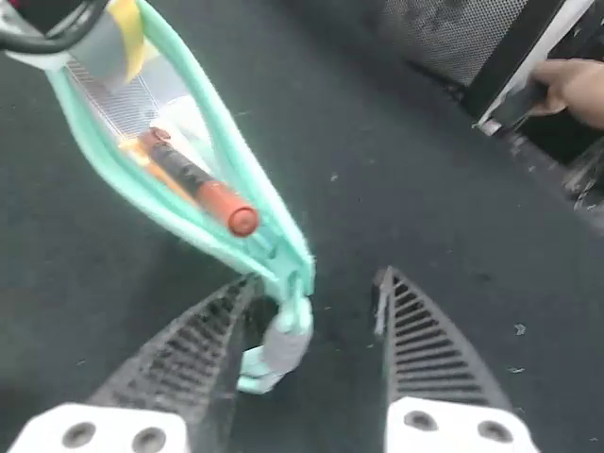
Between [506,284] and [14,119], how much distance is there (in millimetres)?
419

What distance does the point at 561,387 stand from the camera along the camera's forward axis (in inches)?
12.50

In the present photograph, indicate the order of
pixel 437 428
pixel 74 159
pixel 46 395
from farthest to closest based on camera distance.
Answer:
1. pixel 74 159
2. pixel 46 395
3. pixel 437 428

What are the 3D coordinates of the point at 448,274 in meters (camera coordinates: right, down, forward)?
(0.123, 0.043, 0.349)

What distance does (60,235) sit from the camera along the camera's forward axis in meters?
0.300

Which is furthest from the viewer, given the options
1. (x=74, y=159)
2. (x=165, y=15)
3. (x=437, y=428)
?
(x=165, y=15)

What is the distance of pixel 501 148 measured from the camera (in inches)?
17.12

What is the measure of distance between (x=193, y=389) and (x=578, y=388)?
1.116 ft

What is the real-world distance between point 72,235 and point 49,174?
0.057 meters

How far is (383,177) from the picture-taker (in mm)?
387

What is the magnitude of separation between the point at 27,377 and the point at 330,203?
242 millimetres

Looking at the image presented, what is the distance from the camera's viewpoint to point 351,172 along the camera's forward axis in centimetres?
38.3

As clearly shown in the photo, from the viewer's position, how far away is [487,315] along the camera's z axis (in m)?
0.336

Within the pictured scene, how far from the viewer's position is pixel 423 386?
8.6cm

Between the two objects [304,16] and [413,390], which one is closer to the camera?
[413,390]

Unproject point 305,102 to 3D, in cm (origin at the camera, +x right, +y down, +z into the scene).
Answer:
(0.8, -11.6, 41.7)

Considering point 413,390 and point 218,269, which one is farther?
point 218,269

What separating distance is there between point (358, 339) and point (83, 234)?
209 mm

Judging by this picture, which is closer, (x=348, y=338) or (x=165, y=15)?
(x=348, y=338)

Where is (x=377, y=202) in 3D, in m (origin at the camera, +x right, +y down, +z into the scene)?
(0.069, -0.016, 0.372)

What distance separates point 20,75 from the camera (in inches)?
14.32

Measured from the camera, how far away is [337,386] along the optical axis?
288 millimetres

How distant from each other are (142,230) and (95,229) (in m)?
0.032
